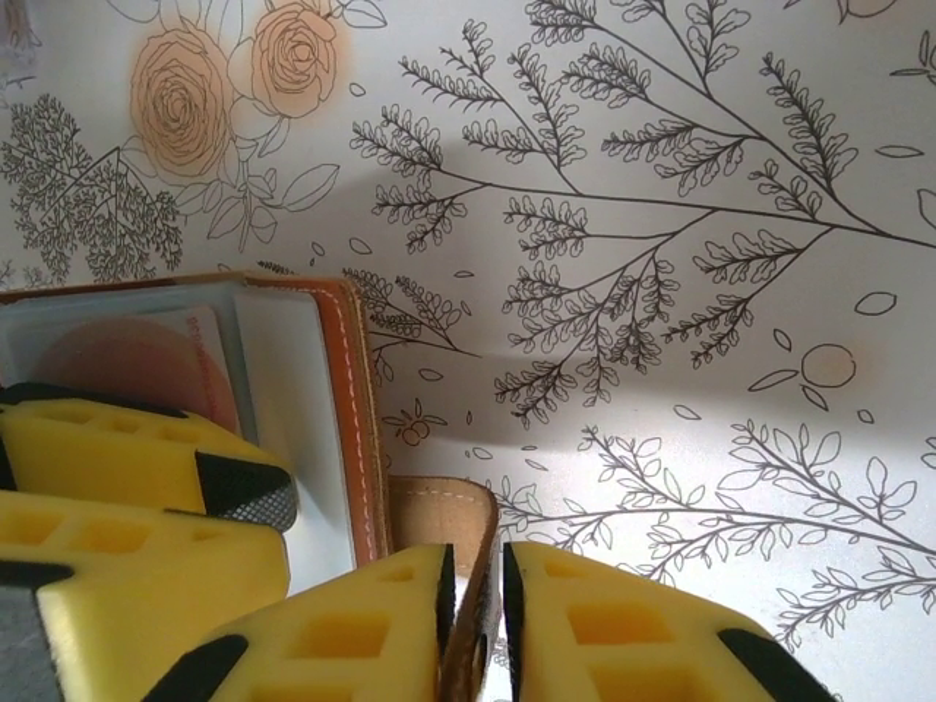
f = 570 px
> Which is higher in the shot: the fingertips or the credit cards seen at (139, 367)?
The credit cards seen at (139, 367).
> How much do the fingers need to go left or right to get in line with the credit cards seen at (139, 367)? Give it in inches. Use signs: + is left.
+3.5
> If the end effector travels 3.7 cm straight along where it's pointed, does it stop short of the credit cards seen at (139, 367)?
Yes.
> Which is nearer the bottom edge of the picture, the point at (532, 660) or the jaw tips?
The point at (532, 660).
